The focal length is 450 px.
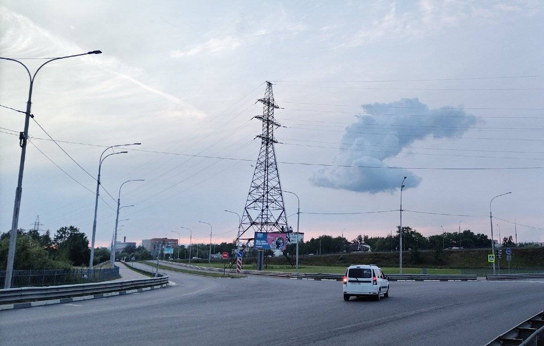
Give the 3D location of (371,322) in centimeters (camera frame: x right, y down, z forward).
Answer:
(318, 477, 1433)

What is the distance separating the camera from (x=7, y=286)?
1850cm

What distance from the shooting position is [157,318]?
14.8 metres

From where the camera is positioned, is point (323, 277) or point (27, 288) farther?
point (323, 277)

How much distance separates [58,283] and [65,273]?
900 millimetres

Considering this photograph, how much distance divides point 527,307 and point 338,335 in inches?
492

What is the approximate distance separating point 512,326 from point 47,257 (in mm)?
37741

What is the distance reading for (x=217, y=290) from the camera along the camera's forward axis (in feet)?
102

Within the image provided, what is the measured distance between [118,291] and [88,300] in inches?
220

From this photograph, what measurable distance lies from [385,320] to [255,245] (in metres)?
66.0

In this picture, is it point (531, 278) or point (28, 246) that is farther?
point (531, 278)

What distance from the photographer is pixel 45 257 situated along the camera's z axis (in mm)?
38812

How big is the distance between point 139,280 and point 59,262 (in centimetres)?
1480

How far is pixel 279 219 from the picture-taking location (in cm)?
7994

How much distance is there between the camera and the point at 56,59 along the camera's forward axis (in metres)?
21.5

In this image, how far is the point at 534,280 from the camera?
5281 centimetres

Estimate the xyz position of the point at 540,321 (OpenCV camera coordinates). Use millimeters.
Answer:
(6693, 3706, 11195)

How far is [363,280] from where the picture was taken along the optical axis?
22219mm

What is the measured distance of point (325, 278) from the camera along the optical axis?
5181 cm

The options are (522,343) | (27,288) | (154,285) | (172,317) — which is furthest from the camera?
(154,285)

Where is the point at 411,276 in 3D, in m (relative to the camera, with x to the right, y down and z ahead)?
(15.68, 11.65, 50.44)

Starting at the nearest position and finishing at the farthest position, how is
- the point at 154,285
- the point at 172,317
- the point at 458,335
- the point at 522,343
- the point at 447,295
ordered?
the point at 522,343 → the point at 458,335 → the point at 172,317 → the point at 447,295 → the point at 154,285

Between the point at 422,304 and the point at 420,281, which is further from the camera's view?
the point at 420,281
